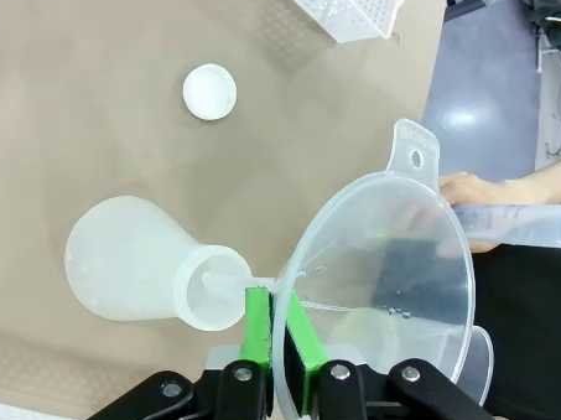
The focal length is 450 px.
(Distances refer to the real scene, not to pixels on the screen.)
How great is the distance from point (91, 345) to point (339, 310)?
0.249 meters

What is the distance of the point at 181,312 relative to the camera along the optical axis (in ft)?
0.777

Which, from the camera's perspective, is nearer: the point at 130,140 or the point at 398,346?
the point at 398,346

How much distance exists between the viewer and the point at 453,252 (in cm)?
18.4

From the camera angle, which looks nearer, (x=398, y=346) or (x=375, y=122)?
(x=398, y=346)

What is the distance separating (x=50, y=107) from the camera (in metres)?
0.328

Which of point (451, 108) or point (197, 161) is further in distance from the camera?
point (451, 108)

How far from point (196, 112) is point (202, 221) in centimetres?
10.3

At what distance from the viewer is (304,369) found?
0.364 ft

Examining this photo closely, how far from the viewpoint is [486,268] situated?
0.511m

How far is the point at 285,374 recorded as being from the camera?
12.4cm

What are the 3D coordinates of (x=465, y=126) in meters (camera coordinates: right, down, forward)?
(1.073, -0.477, 2.441)

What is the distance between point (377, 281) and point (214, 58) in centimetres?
30.9

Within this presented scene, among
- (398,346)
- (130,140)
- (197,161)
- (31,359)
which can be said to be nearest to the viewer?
(398,346)

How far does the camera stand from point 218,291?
243mm

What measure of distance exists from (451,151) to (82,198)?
7.514 ft

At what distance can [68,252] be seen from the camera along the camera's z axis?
340 millimetres

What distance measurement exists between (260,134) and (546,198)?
36.2 cm

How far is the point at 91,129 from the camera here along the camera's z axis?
1.153 ft

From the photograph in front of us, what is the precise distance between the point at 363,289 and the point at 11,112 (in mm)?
295

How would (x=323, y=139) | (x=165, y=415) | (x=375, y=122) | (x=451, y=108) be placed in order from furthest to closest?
(x=451, y=108), (x=375, y=122), (x=323, y=139), (x=165, y=415)

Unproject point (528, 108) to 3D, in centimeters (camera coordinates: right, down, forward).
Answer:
(200.0, -80.8, 319.3)

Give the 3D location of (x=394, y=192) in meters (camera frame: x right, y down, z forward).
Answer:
(0.043, -0.006, 0.165)
